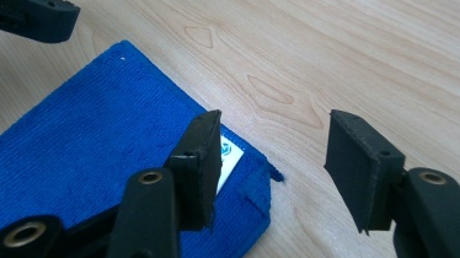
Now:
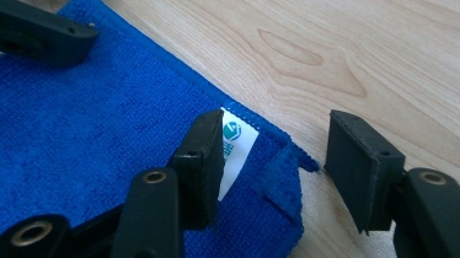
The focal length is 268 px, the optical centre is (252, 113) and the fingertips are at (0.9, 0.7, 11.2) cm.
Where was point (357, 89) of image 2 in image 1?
[316, 122]
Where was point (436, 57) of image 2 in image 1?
[376, 101]
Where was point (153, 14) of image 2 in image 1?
[170, 60]
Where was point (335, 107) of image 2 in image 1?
[300, 136]
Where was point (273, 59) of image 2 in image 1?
[257, 98]
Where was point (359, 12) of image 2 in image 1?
[323, 65]
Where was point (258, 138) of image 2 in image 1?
[243, 156]
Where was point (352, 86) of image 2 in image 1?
[313, 120]
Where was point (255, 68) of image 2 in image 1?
[243, 104]
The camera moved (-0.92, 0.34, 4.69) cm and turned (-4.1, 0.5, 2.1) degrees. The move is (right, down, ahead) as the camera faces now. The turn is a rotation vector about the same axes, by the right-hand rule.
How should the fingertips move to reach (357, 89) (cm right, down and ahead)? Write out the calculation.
Same point in image 1: (316, 122)
Lens distortion: small
Without the rotation = (316, 122) rotated by (4.1, -0.5, -2.1) degrees = (313, 101)
Disparity in x = 313 − 357 = -44 px
Pixels from centre = 313 − 252 = 61 px
Depth = (focal length × move right − pixels from centre × move ahead) / disparity = (268 × (-0.92) − 61 × 4.69) / (-44) = (-246.56 − 286.09) / (-44) = -532.65 / (-44) = 12.1 cm
Right of the camera = (x − centre x) × depth / focal length = (357 − 252) × 12.1 / 268 = 4.7 cm
Down from the camera = (y − centre y) × depth / focal length = (89 − 113) × 12.1 / 268 = -1.1 cm
Offset = (right, down, depth) − fingertips = (4.7, -1.1, 12.1) − (0.9, 0.7, 11.2) = (3.8, -1.8, 0.9) cm
Is that point where the fingertips would close? maybe
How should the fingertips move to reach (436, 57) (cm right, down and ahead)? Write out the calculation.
Same point in image 1: (376, 101)
Lens distortion: small
Without the rotation = (376, 101) rotated by (4.1, -0.5, -2.1) degrees = (373, 77)
Disparity in x = 373 − 436 = -63 px
Pixels from centre = 373 − 252 = 121 px
Depth = (focal length × move right − pixels from centre × move ahead) / disparity = (268 × (-0.92) − 121 × 4.69) / (-63) = (-246.56 − 567.49) / (-63) = -814.05 / (-63) = 12.9 cm
Right of the camera = (x − centre x) × depth / focal length = (436 − 252) × 12.9 / 268 = 8.9 cm
Down from the camera = (y − centre y) × depth / focal length = (57 − 113) × 12.9 / 268 = -2.7 cm
Offset = (right, down, depth) − fingertips = (8.9, -2.7, 12.9) − (0.9, 0.7, 11.2) = (8.0, -3.4, 1.7) cm
Is that point where the fingertips would close? no
